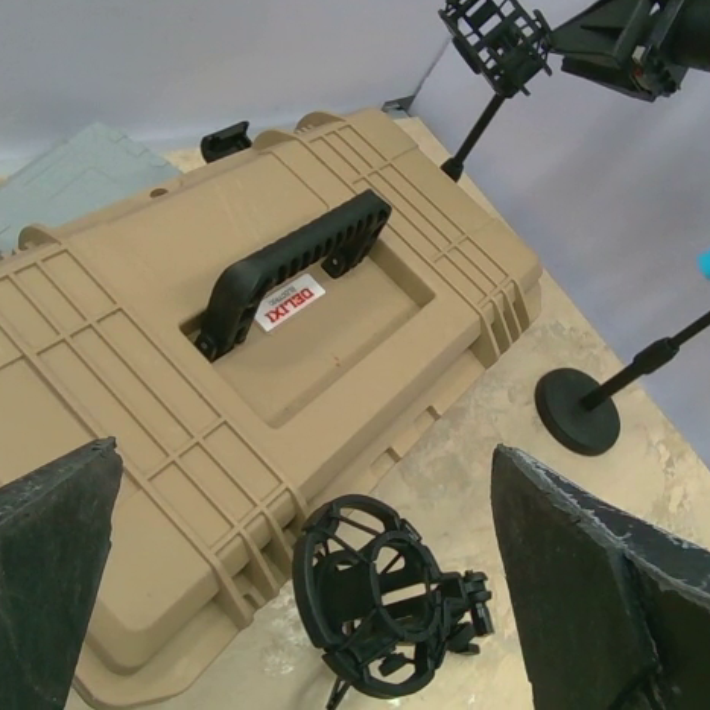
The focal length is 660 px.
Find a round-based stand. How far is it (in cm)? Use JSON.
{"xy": [584, 429], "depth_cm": 73.5}
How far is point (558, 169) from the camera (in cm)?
87.6
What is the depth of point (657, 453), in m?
0.784
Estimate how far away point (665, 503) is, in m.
0.742
